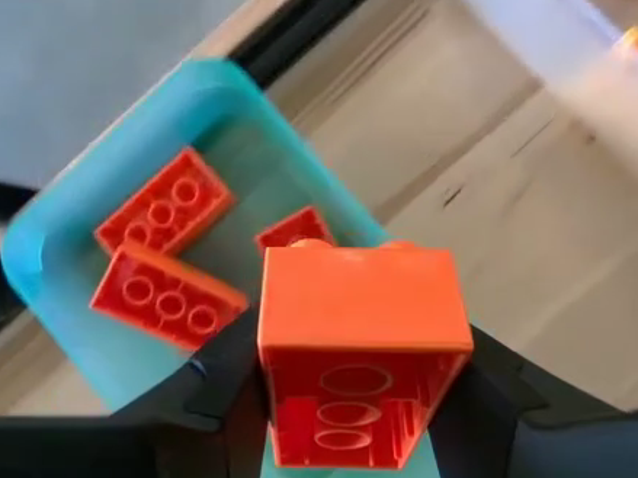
**Question:** The red-orange block at column 364, row 336 and pixel column 339, row 25: which one is nearer to the camera?
**Answer:** red-orange block at column 364, row 336

**Question:** the depth at pixel column 244, row 239? [centimeters] Round it.
**Answer:** 24

**Question:** What depth does the camera see pixel column 76, row 185 at? [centimeters] Round it.
**Answer:** 21

**Question:** How far does the red-orange block at column 364, row 336 sit from pixel column 512, row 266? [centimeters] Round it.
**Answer:** 18

